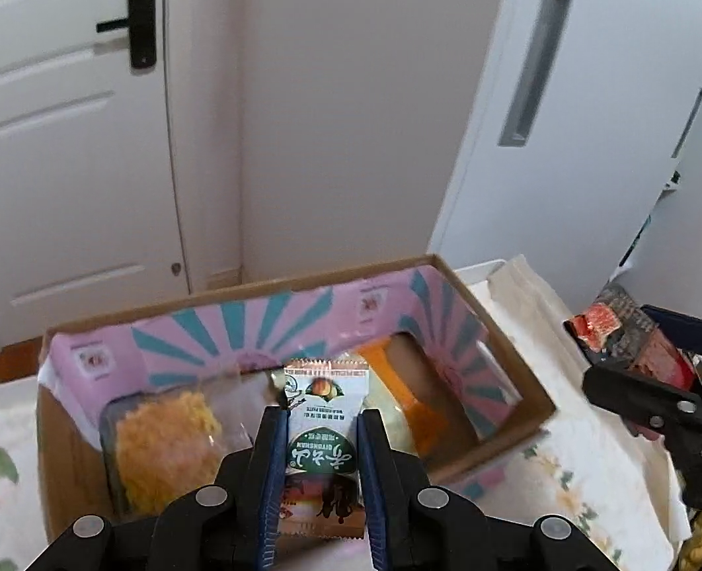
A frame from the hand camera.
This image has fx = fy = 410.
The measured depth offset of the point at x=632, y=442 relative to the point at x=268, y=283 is 4.7 cm.
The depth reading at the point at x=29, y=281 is 96.6 cm.
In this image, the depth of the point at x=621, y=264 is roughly 119.4 cm.
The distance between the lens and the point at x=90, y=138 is 82.8 cm.
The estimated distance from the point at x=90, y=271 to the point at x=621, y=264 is 175.0 cm.
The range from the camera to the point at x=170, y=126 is 92.4 cm.
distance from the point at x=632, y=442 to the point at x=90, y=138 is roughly 119.7 cm
